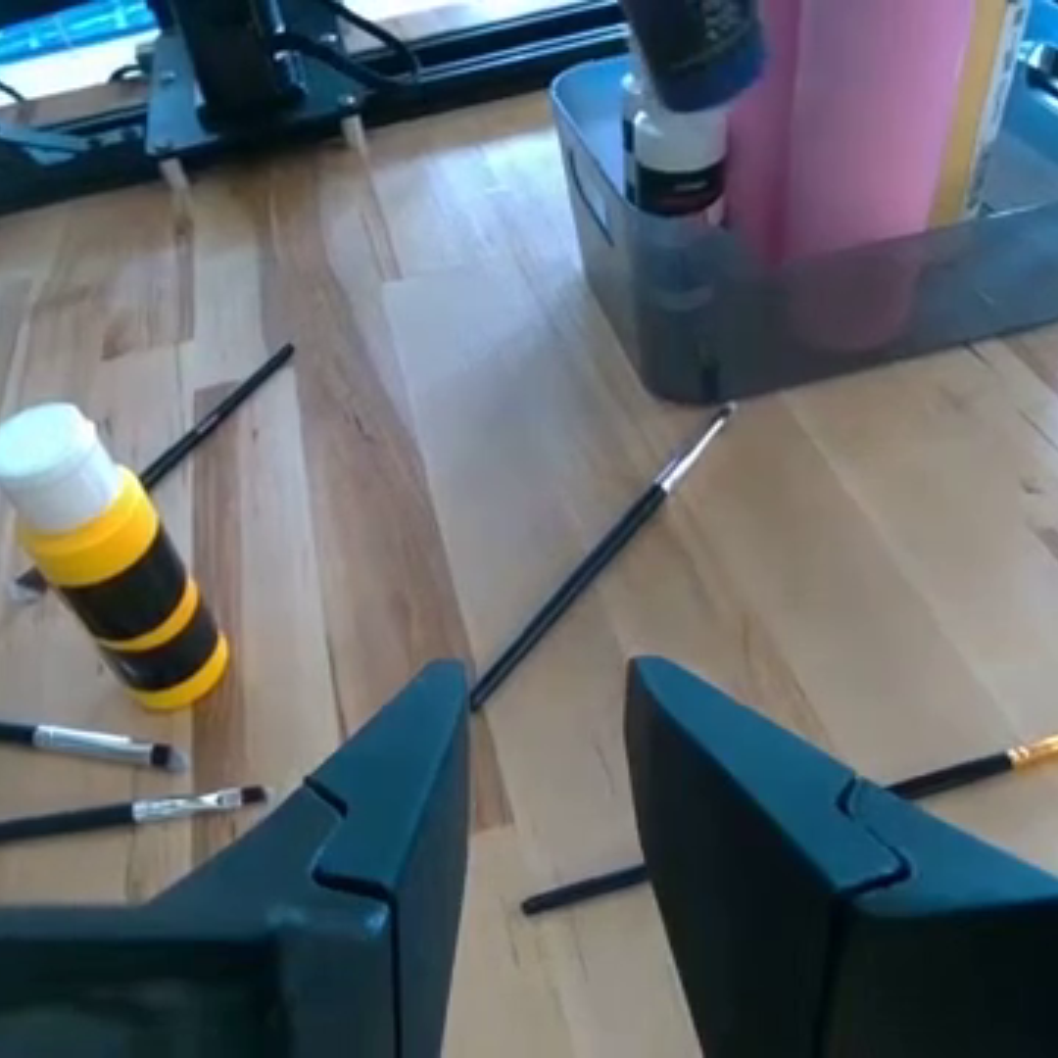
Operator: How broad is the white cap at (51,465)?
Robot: Roughly 25 mm.
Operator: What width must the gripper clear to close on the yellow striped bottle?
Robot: Roughly 32 mm.
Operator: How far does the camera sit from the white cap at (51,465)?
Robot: Roughly 228 mm.
